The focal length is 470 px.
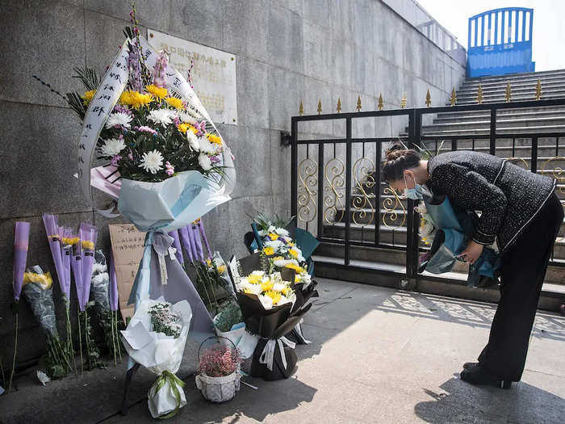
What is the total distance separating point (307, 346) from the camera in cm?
392

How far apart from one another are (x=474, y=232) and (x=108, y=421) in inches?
101

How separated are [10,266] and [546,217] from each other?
3676mm

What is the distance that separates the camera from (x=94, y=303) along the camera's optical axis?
11.9 feet

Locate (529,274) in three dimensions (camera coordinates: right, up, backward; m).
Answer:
(1.59, -0.40, -3.02)

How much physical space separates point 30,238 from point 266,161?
3198 mm

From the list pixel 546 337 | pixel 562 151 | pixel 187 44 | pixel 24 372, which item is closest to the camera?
pixel 24 372

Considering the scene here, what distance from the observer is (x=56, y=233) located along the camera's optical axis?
11.5ft

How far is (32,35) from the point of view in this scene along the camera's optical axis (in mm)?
3482

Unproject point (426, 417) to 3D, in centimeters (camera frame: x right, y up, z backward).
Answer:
(86, -123, -280)

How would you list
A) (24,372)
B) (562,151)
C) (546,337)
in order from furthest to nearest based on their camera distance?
(562,151) > (546,337) > (24,372)

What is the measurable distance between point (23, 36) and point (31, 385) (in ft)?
8.18

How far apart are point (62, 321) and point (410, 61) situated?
359 inches

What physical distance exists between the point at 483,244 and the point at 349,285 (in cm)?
302

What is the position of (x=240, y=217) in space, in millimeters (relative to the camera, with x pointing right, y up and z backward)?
(-505, -69, -5684)

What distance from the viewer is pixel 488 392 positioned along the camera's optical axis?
310 centimetres

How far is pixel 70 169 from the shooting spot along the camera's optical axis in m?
3.73

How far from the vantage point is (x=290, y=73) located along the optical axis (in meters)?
6.50

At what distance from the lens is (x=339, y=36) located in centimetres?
771

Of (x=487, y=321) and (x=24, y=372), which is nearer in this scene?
(x=24, y=372)

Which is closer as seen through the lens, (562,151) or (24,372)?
(24,372)

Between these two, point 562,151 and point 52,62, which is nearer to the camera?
point 52,62

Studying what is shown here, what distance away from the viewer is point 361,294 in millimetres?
5473
